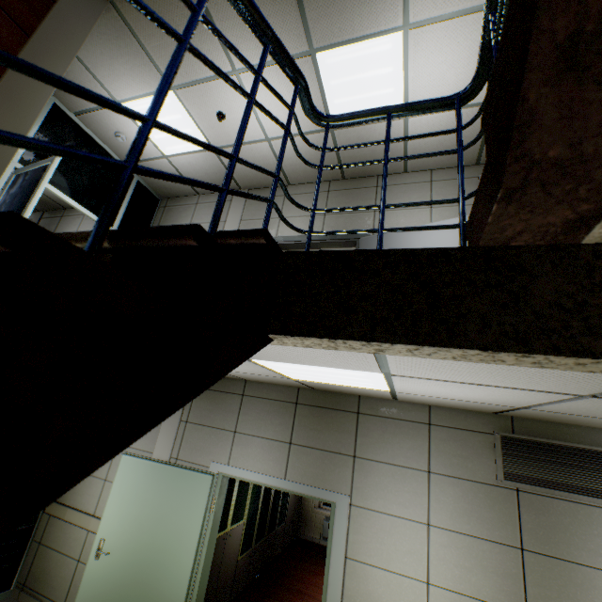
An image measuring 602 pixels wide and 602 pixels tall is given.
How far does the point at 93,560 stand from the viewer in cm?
382

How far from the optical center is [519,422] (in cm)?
320

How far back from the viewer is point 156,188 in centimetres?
620

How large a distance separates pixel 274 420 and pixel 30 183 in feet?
14.1

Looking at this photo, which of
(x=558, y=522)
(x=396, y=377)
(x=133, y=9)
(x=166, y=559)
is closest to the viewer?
(x=396, y=377)

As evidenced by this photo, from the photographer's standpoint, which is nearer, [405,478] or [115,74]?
[405,478]

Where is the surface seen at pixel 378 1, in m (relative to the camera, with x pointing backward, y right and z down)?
(-2.92, 0.75, -2.90)

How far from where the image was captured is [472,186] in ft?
14.4

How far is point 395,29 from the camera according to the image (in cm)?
311

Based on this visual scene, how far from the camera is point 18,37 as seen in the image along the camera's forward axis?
2.50 m

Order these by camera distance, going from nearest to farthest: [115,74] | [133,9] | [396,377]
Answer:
[396,377] → [133,9] → [115,74]

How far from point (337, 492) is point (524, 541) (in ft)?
5.94

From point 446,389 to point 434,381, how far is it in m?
0.36

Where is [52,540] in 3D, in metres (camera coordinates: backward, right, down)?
(-4.33, -3.58, 3.45)

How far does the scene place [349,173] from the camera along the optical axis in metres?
5.02

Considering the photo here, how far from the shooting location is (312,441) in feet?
12.3

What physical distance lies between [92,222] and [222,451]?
6.15 m

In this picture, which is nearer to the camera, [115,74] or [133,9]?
[133,9]

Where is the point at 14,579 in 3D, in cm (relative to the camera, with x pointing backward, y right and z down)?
(-424, -403, 393)

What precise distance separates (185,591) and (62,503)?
2.43m

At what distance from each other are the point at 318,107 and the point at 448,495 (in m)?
4.88

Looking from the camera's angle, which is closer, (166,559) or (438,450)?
(438,450)

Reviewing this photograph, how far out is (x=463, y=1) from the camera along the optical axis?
111 inches
